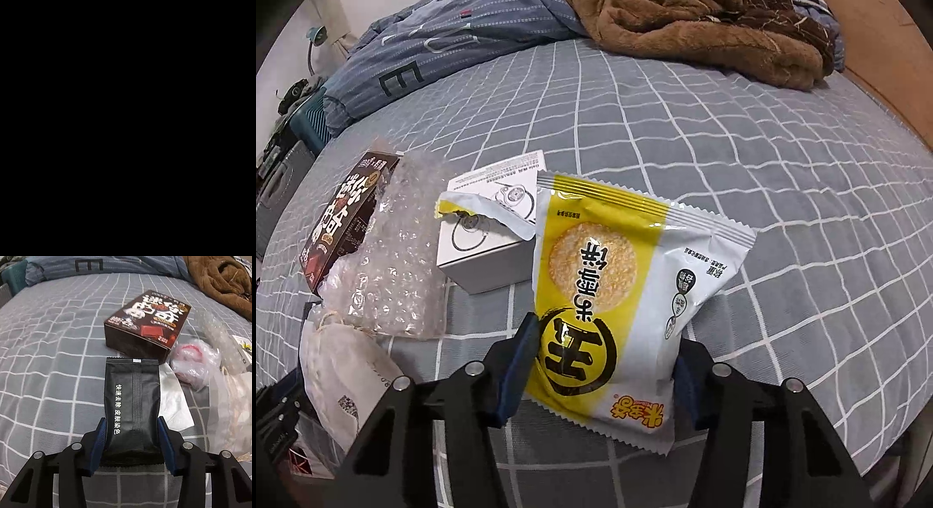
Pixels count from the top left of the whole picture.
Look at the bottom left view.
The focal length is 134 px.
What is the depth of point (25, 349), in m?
0.181
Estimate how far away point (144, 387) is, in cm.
13.5
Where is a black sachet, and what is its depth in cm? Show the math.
Position in the image: (132, 407)
Endpoints: (105, 412), (158, 413)
Size in the image = sqrt((158 - 105)**2 + (413 - 412)**2) = 53 px
True size ~ 5.1 cm
Distance = focal length * true size / size in the image = 134 * 5.1 / 53 = 12.9 cm
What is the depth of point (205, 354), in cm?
13.5
